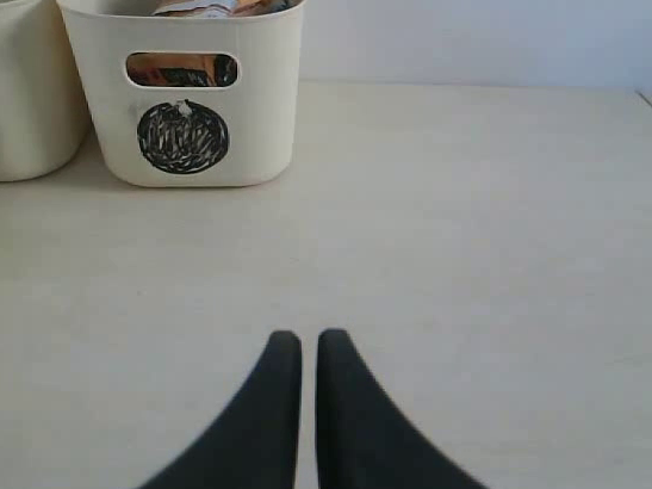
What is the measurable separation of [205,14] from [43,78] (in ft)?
0.431

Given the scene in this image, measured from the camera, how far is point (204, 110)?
1.395 ft

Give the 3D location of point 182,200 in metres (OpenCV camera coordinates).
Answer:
(-0.115, -0.035, 0.470)

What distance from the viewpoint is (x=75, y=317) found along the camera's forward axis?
36.6 cm

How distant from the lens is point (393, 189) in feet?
1.620

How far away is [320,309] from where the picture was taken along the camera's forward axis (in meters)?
0.379

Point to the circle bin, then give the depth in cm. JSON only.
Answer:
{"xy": [271, 96], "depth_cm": 43.2}

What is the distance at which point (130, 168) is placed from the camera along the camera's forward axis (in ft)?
1.510

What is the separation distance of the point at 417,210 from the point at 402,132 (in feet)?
0.434

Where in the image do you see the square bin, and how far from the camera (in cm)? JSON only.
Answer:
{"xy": [8, 96], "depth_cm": 42.6}

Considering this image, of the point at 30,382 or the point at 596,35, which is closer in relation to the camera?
the point at 30,382

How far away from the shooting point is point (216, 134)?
440 millimetres

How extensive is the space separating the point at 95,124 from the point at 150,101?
0.200 feet

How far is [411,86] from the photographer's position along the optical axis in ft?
2.177

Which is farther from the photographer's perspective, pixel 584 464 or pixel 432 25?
pixel 432 25

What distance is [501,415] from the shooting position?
12.74 inches

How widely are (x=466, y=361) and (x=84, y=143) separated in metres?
0.388

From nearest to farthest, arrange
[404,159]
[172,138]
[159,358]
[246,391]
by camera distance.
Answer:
[246,391], [159,358], [172,138], [404,159]

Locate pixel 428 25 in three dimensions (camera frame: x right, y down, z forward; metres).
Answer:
(0.110, -0.234, 0.623)
